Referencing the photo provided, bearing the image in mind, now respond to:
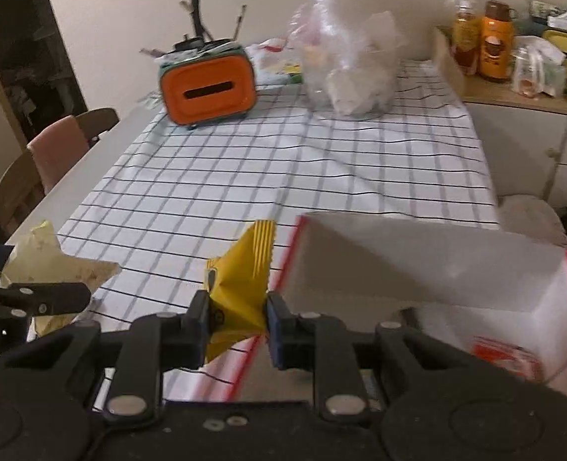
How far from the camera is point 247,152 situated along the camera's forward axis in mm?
655

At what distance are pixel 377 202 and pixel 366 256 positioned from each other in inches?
6.78

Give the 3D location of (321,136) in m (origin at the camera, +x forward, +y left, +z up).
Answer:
(0.666, -0.072, 0.171)

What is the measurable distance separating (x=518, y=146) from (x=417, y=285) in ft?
1.98

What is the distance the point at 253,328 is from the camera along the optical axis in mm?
129

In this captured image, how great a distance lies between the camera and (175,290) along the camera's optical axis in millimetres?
442

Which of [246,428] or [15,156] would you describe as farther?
[15,156]

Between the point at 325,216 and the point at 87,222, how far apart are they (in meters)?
0.42

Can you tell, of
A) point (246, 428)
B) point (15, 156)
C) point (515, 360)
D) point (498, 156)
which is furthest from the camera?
point (15, 156)

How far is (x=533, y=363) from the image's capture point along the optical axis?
283 millimetres

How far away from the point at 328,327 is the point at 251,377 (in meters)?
0.19

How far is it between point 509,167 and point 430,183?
1.352 ft

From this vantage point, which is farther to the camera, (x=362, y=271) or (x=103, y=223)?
(x=103, y=223)

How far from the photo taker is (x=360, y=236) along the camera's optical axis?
0.36 meters

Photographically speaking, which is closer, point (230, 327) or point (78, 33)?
point (230, 327)

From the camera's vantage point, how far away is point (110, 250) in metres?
0.50

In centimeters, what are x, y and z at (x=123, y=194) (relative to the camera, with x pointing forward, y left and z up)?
(60.2, 27.7, 6.1)

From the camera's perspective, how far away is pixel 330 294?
41.3 cm

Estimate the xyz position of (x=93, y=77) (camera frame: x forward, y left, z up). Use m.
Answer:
(1.184, 0.707, 0.578)

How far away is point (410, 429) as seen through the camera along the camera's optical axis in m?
0.05

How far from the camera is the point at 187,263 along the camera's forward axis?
47.5cm

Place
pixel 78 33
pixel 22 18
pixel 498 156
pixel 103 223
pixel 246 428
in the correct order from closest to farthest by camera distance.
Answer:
pixel 246 428 < pixel 103 223 < pixel 498 156 < pixel 78 33 < pixel 22 18

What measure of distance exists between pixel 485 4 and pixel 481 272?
703mm
